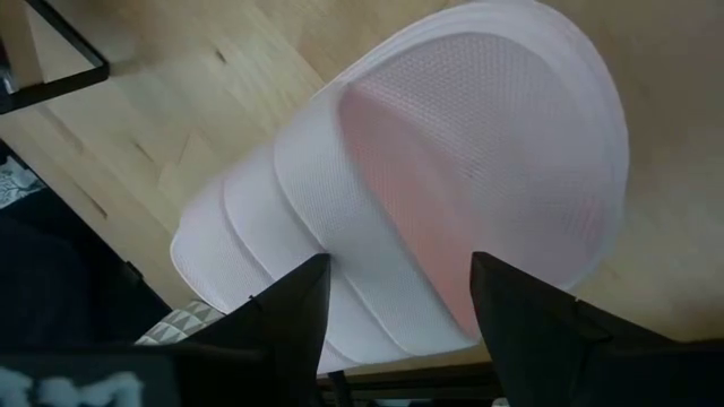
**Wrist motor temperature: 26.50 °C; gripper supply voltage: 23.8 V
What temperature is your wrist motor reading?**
Your wrist motor is reading 26.50 °C.

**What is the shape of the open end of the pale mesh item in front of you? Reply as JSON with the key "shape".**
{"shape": "rounded"}

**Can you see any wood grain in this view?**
Yes, you can.

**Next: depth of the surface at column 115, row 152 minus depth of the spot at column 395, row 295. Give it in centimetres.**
About 15.7 cm further away.

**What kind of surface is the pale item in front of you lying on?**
It is lying on a light wooden surface.

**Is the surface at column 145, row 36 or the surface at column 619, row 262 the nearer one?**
The surface at column 619, row 262, it seems.

